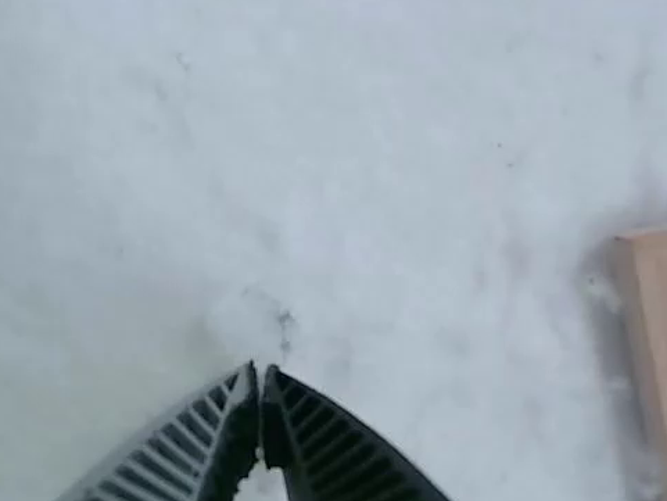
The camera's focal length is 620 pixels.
<question>Quick one: depth of the tray at <656, 374>? (Unit: m) A rough figure will do.</question>
<answer>I'd estimate 0.13 m.</answer>
<question>What's the distance to the spot at <474, 211> from the camera position? (Unit: m) A rough figure will do.</question>
<answer>0.13 m or so.</answer>
<question>Tell me the distance between the camera and the spot at <382, 52>. (Unit: m) A rough figure will do.</question>
<answer>Estimated at 0.13 m.</answer>
